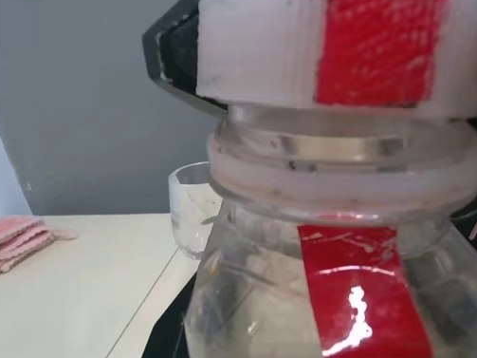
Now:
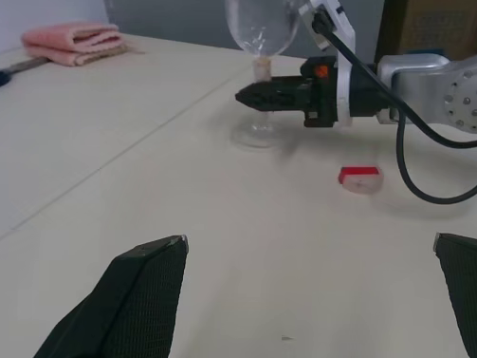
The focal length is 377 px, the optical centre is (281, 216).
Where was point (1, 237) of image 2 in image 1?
out of view
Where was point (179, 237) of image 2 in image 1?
on the gripper
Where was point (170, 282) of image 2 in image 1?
on the gripper
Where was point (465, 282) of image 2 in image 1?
on the gripper
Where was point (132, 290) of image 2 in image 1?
on the gripper
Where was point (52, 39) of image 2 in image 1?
out of view
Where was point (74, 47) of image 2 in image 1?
out of view
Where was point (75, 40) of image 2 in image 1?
out of view
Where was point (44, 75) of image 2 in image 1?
out of view
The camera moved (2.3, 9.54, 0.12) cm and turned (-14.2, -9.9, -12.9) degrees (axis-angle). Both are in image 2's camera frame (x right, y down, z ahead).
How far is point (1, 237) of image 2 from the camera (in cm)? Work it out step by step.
In image 1: out of view, so can't triangulate
Estimated depth ≈ 27.2 cm
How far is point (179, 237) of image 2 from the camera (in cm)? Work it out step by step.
In image 1: it moves with the camera, so can't triangulate
Estimated depth ≈ 10.1 cm
